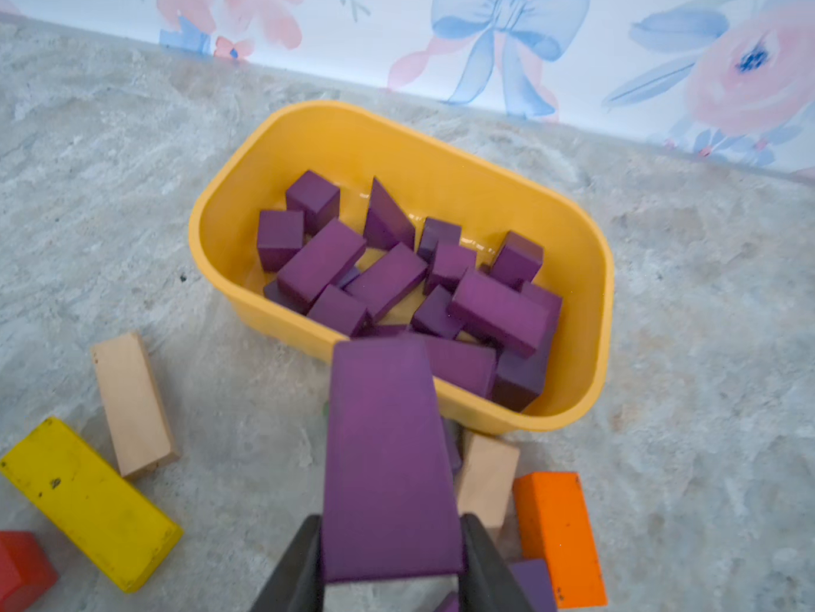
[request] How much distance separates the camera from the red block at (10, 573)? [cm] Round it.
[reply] 17 cm.
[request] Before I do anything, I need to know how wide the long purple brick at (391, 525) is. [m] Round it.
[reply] 0.03 m.
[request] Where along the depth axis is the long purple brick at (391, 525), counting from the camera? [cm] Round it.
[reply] 9 cm.
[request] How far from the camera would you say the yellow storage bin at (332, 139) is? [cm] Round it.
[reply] 29 cm.
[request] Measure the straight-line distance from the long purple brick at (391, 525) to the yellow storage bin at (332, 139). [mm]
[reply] 264 mm.
